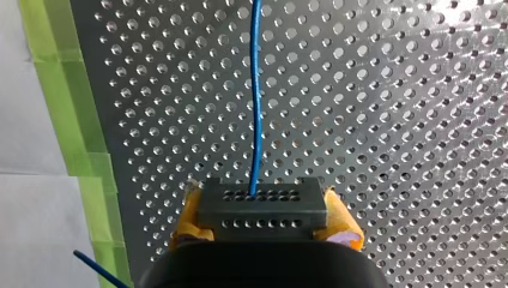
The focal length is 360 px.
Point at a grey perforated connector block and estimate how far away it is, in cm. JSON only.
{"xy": [279, 215], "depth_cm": 11.3}
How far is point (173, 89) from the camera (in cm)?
34.0
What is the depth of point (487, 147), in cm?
32.9
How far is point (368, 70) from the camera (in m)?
0.316
